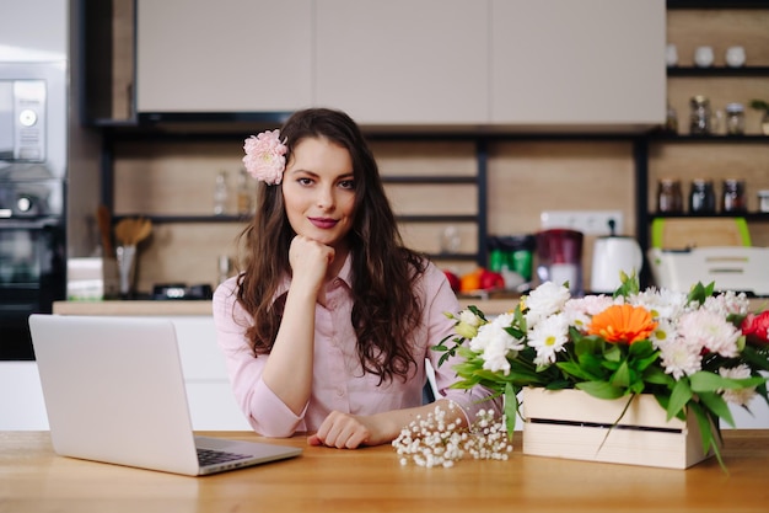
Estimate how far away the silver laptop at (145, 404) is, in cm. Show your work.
Opposite edges: (51, 441), (301, 451)
Real size ≈ 31.4 cm
Size in pixels = √((301 - 51)² + (451 - 441)²) = 250 px
Focal length ≈ 930 px
Depth = focal length × real size / size in pixels = 930 × 31.4 / 250 = 116.8 cm
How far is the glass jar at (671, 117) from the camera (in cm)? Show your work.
Opposite edges: (673, 107), (671, 132)
Real size ≈ 9.9 cm
Size in pixels = √((673 - 671)² + (132 - 107)²) = 25 px
Depth = focal length × real size / size in pixels = 930 × 9.9 / 25 = 368.3 cm
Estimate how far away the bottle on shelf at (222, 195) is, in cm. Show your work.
Opposite edges: (221, 170), (221, 214)
Real size ≈ 18.1 cm
Size in pixels = 214 - 170 = 44 px
Depth = focal length × real size / size in pixels = 930 × 18.1 / 44 = 382.6 cm
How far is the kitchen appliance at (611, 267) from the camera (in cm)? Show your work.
Opposite edges: (611, 236), (611, 293)
Real size ≈ 21.2 cm
Size in pixels = 293 - 236 = 57 px
Depth = focal length × real size / size in pixels = 930 × 21.2 / 57 = 345.9 cm
